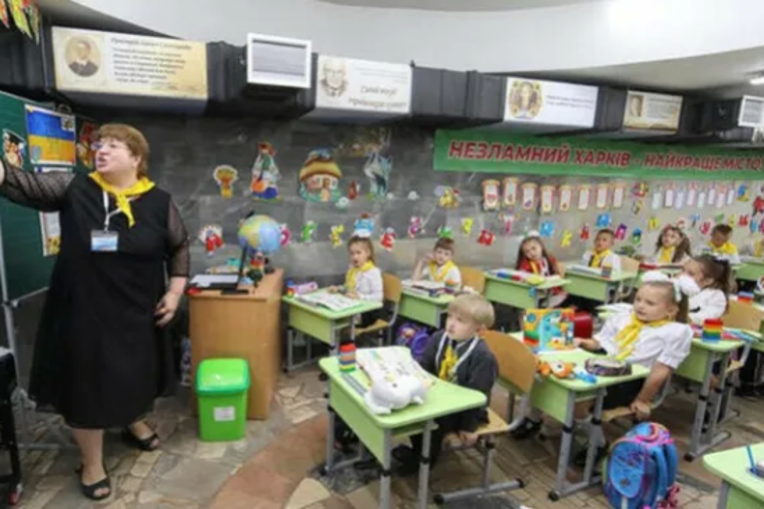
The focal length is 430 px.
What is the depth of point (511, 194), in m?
4.746
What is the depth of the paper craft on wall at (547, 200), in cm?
496.5
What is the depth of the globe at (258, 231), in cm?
322.1
